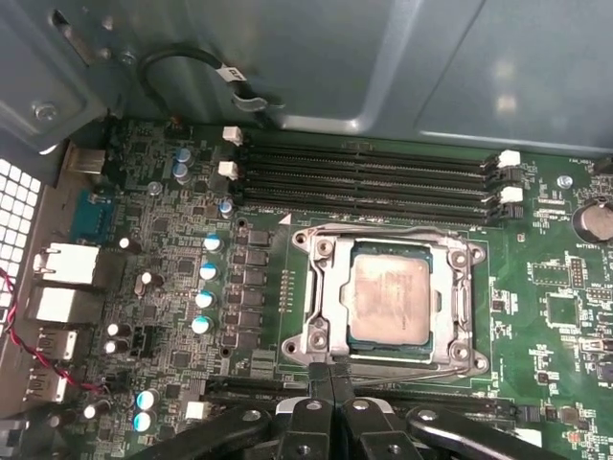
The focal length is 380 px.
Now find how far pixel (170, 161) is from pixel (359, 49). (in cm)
Approximately 11.7 cm.
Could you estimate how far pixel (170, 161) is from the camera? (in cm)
Approximately 21.1 cm.
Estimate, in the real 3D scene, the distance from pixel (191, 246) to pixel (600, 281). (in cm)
Approximately 21.8 cm.
